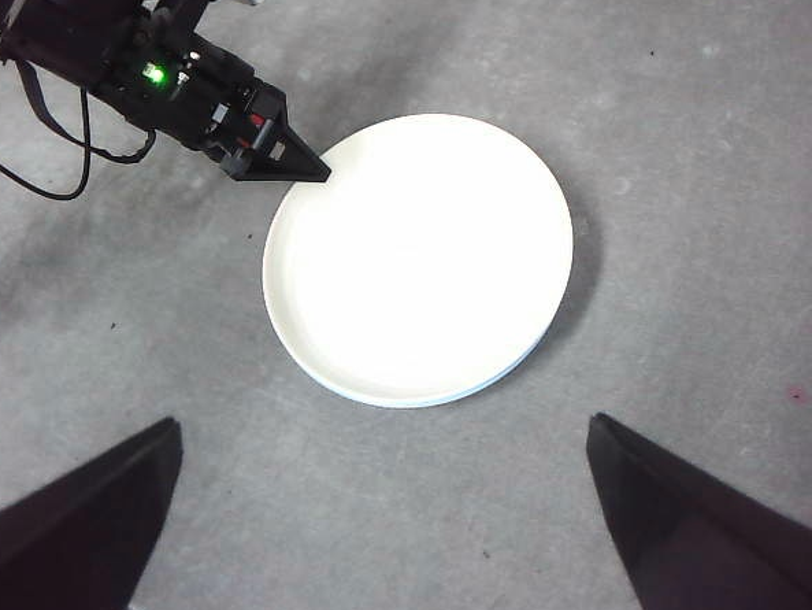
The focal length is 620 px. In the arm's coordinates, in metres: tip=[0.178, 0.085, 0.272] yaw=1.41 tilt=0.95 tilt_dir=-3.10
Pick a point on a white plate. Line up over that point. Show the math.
White plate: pixel (415, 254)
Going straight down, the gripper lands at: (511, 584)
Gap right in the picture ≈ -0.044 m
Gap up in the picture ≈ 0.209 m
Picture right, in the arm's axes = (cos(yaw), sin(yaw)) = (cos(1.41), sin(1.41)) = (0.160, 0.987)
Picture up, in the arm's axes = (-sin(yaw), cos(yaw)) = (-0.987, 0.160)
Move = gap right × picture right + gap up × picture up = -0.044 × (0.160, 0.987) + 0.209 × (-0.987, 0.160) = (-0.213, -0.010) m
Target = tip + move = (0.178, 0.085) + (-0.213, -0.010) = (-0.035, 0.075) m
Distance to move = √((-0.213)² + (-0.010)²) = 0.213 m
Lined up to begin with (within 0.02 m)? 0.213 ≥ 0.02, so no
